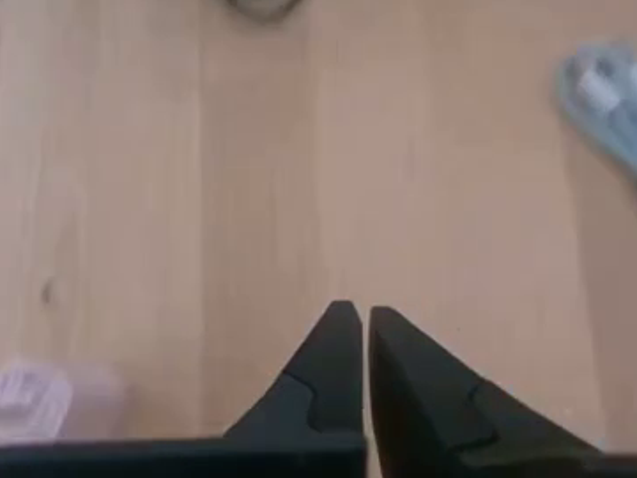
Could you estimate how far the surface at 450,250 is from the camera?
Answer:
21.6 centimeters
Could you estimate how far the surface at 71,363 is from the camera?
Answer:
22.0 centimeters
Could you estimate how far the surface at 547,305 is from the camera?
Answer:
20.8 centimeters
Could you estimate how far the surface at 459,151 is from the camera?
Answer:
22.5 centimeters
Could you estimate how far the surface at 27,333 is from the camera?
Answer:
22.5 centimeters
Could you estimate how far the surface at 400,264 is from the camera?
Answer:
21.7 centimeters
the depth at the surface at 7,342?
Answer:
22.6 centimeters
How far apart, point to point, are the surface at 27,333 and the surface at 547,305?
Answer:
19.9 centimeters
